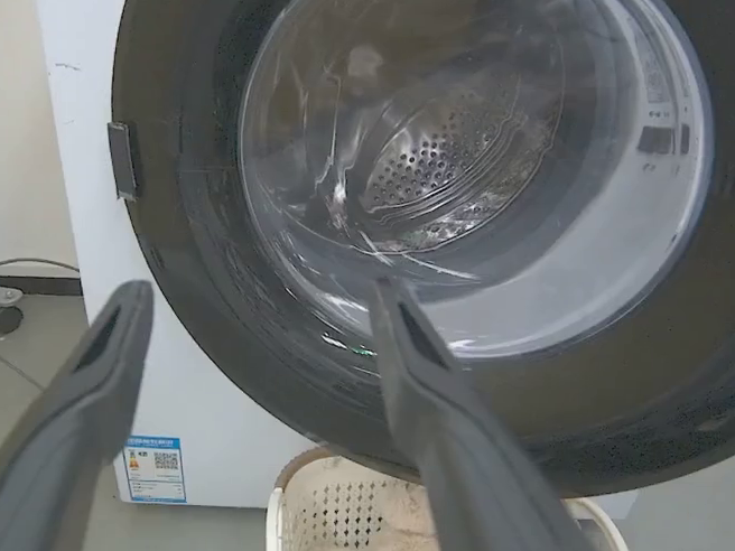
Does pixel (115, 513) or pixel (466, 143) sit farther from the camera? Pixel (115, 513)
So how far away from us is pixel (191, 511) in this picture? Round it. 68 centimeters
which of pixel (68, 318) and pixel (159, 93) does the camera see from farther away Pixel (68, 318)
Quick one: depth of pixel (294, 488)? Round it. 57 centimeters
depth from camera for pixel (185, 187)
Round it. 43 centimeters
